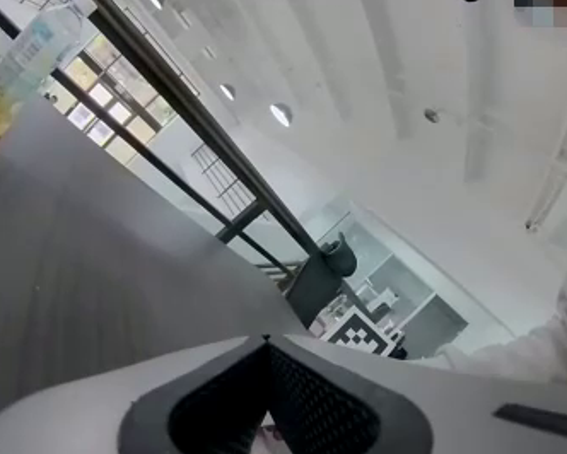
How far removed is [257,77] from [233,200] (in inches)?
132.17

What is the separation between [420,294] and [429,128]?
3.027 metres

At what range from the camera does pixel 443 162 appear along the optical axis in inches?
150.65

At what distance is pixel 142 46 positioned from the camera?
0.522m

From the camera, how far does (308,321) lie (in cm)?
134.7

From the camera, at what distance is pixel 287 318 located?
86.2 cm

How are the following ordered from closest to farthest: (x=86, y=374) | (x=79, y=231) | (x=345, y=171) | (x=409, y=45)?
(x=86, y=374) < (x=79, y=231) < (x=409, y=45) < (x=345, y=171)

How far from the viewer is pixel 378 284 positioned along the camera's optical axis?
513.1 cm

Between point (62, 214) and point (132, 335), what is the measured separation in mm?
184

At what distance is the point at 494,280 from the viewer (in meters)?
2.828

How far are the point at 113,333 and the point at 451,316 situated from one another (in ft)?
17.471

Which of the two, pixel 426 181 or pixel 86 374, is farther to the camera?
pixel 426 181

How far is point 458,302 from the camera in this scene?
13.109ft

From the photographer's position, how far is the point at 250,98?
22.240 feet

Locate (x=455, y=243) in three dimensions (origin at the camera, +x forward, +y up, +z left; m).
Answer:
(3.301, -0.256, -2.415)

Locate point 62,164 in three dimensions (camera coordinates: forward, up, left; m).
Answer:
(0.333, 0.098, 0.365)

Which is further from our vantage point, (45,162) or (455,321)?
(455,321)

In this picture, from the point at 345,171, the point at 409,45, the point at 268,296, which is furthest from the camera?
the point at 345,171

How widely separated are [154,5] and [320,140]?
17.458ft

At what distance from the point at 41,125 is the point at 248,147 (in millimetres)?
6627

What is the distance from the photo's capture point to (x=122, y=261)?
0.330 metres

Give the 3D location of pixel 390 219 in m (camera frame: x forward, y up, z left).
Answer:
(3.976, 0.109, -1.704)

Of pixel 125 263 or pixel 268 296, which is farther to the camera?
pixel 268 296
